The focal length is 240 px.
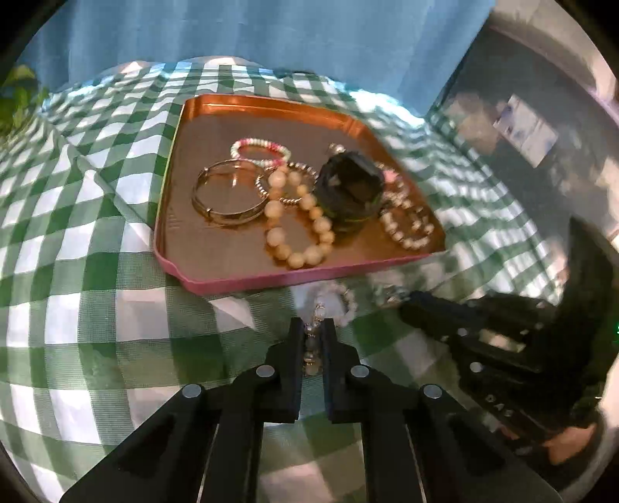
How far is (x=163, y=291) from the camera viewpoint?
4.50 inches

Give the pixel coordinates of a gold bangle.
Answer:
[228, 194]

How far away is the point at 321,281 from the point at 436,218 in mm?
152

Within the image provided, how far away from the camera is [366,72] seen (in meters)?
0.374

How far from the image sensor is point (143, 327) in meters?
0.100

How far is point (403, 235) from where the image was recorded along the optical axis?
210 millimetres

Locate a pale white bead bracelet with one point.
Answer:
[337,298]

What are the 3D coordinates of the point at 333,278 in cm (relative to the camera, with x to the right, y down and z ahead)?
(1.5, 1.1, 15.6)

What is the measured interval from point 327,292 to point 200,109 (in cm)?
25.7

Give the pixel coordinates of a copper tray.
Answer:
(239, 276)

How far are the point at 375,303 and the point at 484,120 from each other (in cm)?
60.3

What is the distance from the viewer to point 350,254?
177 mm

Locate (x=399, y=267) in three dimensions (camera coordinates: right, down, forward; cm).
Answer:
(7.1, 0.5, 18.1)

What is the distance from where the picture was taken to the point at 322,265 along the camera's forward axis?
16.2 centimetres

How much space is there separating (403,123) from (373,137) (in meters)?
0.255

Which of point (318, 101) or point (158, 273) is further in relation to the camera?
point (318, 101)

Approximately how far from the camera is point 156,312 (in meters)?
0.107

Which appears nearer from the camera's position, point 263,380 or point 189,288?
point 263,380

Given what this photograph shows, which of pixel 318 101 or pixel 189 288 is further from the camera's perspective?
pixel 318 101

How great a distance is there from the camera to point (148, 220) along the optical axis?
130 millimetres

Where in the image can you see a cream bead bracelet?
(298,221)
